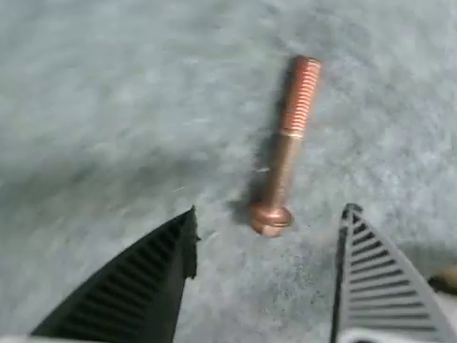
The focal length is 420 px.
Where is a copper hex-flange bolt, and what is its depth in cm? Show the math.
Location: (271, 216)
Endpoints: (267, 236), (302, 56)
Apparent span = sqrt((302 - 267)^2 + (236 - 56)^2) = 183 px
Real span: about 7.6 cm
Depth = focal length * real span / apparent span = 420 * 7.6 / 183 = 17.4 cm
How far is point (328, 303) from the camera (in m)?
0.206
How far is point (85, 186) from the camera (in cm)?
17.7
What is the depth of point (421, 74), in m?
0.157
